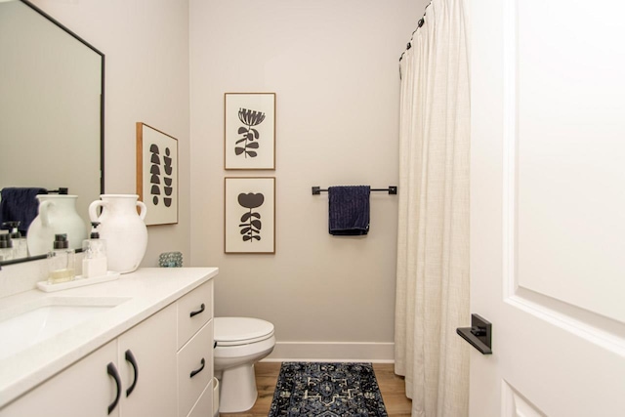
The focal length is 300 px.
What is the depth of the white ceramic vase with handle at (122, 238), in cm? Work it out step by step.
Endpoints: (119, 194), (119, 273)
Actual size: about 32.4 cm
Apparent size = 273 - 194 = 79 px
Distance = focal length * actual size / apparent size = 300 * 32.4 / 79 = 123.0 cm
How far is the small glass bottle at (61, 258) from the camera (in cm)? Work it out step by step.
Endpoints: (60, 233), (60, 282)
Actual size: about 17.2 cm
Apparent size = 282 - 233 = 49 px
Distance = focal length * actual size / apparent size = 300 * 17.2 / 49 = 105.3 cm
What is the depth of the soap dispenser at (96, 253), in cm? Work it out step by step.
Endpoints: (94, 222), (94, 276)
Actual size: about 20.3 cm
Apparent size = 276 - 222 = 54 px
Distance = focal length * actual size / apparent size = 300 * 20.3 / 54 = 112.8 cm
